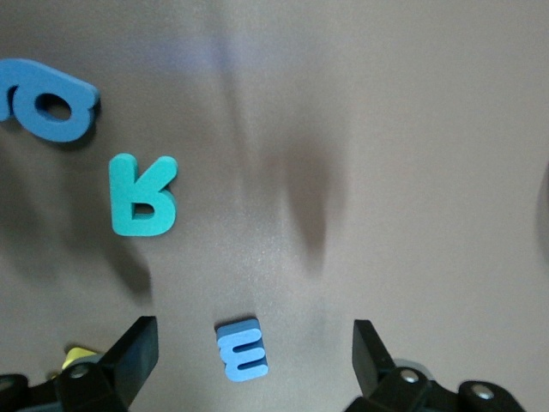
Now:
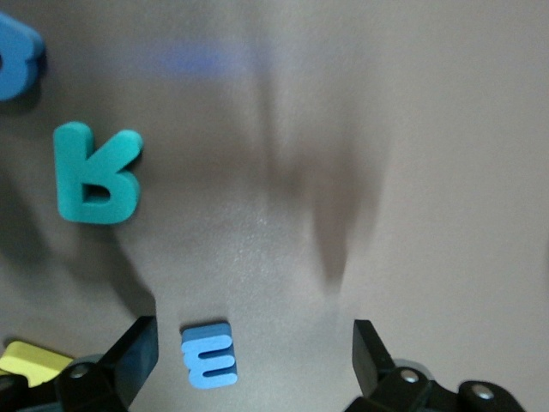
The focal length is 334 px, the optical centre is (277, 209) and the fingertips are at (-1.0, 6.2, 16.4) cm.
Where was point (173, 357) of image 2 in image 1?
[210, 353]
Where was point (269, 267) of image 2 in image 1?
[289, 264]
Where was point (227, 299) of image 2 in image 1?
[254, 296]
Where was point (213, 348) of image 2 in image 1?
[245, 342]
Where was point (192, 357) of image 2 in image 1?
[227, 351]
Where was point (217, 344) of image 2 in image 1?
[248, 338]
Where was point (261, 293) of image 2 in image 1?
[284, 288]
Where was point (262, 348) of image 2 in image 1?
[288, 339]
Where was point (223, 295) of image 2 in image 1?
[250, 293]
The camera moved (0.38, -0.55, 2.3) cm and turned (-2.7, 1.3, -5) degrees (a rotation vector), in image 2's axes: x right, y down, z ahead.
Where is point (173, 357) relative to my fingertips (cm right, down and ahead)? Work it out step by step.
Same point in image 1: (210, 353)
Lens distortion: small
With the camera's turn undone = (210, 353) rotated by (2.7, -1.3, 5) degrees = (192, 329)
Parallax in y = 329 - 357 = -28 px
Pixels from centre = 329 - 209 = 120 px
Depth = (focal length · move down - pixels from centre · move ahead) / parallax = (334 · (-0.55) - 120 · 2.3) / (-28) = (-183.7 - 276) / (-28) = -459.7 / (-28) = 16.4 cm
Right of the camera = (x - centre x) · depth / focal length = (173 - 277) · 16.4 / 334 = -5.1 cm
Down from the camera = (y - centre y) · depth / focal length = (357 - 209) · 16.4 / 334 = 7.3 cm
Offset = (right, down, depth) - fingertips = (-5.1, 7.3, 16.4) - (-1.0, 6.2, 16.4) = (-4.1, 1.1, 0.0) cm
If I closed now, would that point be between the fingertips? maybe
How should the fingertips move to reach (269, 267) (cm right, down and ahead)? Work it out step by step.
Same point in image 1: (289, 264)
Lens distortion: small
With the camera's turn undone = (289, 264) rotated by (2.7, -1.3, 5) degrees = (277, 248)
Parallax in y = 248 - 267 = -19 px
Pixels from centre = 248 - 209 = 39 px
Depth = (focal length · move down - pixels from centre · move ahead) / parallax = (334 · (-0.55) - 39 · 2.3) / (-19) = (-183.7 - 89.7) / (-19) = -273.4 / (-19) = 14.4 cm
Right of the camera = (x - centre x) · depth / focal length = (269 - 277) · 14.4 / 334 = -0.3 cm
Down from the camera = (y - centre y) · depth / focal length = (267 - 209) · 14.4 / 334 = 2.5 cm
Offset = (right, down, depth) - fingertips = (-0.3, 2.5, 14.4) - (-1.0, 6.2, 16.4) = (0.7, -3.7, -2.0) cm
If I closed now, would that point be between the fingertips? no
